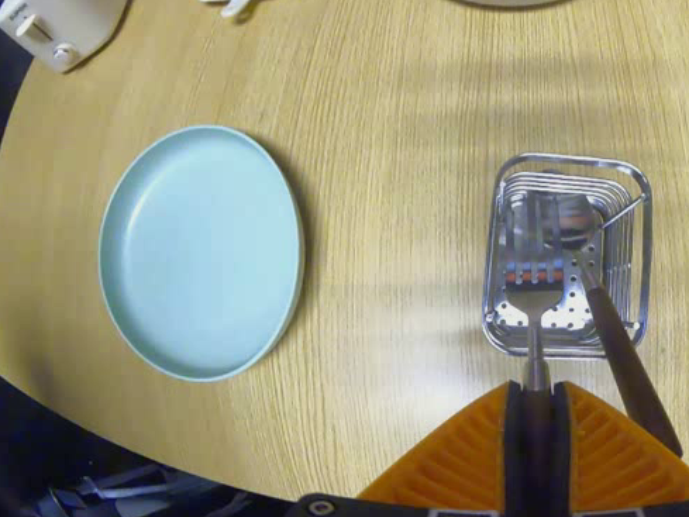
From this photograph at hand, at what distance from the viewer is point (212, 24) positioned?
0.411 meters

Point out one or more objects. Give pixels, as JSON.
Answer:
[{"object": "fork", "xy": [533, 297]}, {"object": "wire cutlery holder", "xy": [629, 190]}, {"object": "spoon", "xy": [596, 283]}]

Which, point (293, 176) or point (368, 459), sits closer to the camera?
point (368, 459)

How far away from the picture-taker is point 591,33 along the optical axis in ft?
0.916

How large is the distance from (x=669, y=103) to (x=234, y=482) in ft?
1.594

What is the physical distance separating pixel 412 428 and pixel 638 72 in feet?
1.120

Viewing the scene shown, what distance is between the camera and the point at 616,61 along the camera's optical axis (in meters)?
0.270

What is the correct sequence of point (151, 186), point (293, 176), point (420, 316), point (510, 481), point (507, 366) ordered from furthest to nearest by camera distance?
point (151, 186)
point (293, 176)
point (420, 316)
point (507, 366)
point (510, 481)

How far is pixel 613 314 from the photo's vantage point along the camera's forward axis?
169 mm

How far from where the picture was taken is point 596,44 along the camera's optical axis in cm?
27.7

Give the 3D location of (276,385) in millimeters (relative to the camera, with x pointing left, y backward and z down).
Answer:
(57, -331, 105)

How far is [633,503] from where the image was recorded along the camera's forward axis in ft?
0.221

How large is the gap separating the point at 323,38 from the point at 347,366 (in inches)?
11.78

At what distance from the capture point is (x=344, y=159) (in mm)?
335

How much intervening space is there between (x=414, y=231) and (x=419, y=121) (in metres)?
0.092

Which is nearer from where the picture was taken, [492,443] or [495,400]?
[492,443]

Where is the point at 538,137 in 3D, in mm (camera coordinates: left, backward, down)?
(-131, -286, -96)

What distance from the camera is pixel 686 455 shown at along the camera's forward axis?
0.225 metres
